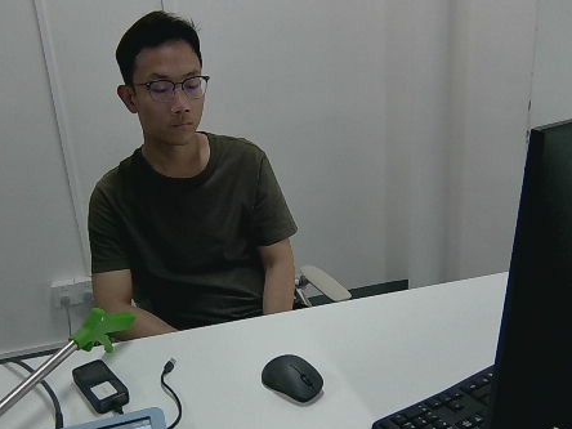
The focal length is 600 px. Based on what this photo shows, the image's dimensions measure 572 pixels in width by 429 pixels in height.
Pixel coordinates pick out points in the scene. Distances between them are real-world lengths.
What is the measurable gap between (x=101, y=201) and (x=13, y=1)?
1.03 meters

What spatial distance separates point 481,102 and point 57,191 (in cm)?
150.5

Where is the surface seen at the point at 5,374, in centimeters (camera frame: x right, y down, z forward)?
(-48.8, 27.8, 99.7)

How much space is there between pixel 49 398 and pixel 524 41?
5.179 ft

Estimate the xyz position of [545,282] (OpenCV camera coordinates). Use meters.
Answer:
(0.222, 0.059, 0.526)

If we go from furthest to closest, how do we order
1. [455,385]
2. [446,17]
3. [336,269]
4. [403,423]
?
[336,269] → [446,17] → [455,385] → [403,423]

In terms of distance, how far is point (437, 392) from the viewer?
34.87 inches

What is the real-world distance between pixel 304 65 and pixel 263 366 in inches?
61.43

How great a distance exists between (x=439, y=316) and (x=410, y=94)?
140.0 centimetres

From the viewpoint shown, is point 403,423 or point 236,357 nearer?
point 403,423

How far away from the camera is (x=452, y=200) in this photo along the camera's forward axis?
2204mm

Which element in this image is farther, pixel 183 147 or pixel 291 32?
pixel 291 32

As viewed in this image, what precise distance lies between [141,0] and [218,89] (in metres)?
0.40

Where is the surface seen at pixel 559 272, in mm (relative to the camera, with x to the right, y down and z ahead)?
(235, 51, 529)

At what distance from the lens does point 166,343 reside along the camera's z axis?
1061 mm

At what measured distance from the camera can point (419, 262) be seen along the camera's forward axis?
228.7cm

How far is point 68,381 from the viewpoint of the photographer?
3.139 feet

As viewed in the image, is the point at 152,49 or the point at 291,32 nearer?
the point at 152,49

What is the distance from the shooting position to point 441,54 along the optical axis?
2056 mm

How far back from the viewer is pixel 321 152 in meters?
2.43

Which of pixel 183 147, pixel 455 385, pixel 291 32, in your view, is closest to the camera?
pixel 455 385

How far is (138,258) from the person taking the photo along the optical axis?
1.35 metres

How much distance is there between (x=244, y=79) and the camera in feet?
7.38
